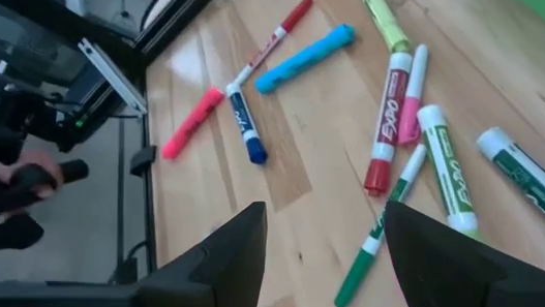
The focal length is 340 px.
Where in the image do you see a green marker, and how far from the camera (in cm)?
[376, 245], 23.9 cm

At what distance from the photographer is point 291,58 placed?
1.167 feet

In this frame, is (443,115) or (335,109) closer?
(443,115)

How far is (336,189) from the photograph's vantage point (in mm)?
284

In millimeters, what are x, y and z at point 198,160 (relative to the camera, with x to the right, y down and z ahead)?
(-92, 9, 428)

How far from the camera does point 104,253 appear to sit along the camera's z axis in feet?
6.81

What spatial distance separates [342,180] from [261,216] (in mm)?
198

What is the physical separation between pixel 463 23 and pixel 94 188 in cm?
265.1

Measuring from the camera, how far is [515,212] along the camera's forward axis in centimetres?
19.6

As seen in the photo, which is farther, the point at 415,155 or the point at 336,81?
the point at 336,81

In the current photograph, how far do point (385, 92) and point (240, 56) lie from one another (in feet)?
0.76

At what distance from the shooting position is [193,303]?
0.05 m

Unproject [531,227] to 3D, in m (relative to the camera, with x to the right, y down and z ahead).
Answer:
(0.154, 0.044, 0.188)

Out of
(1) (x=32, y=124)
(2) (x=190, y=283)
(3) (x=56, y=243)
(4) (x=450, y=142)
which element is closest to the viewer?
(2) (x=190, y=283)

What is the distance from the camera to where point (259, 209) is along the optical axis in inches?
3.93

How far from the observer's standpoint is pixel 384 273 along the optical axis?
23.5 centimetres

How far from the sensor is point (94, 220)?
2300 mm

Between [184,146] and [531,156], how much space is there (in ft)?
1.25
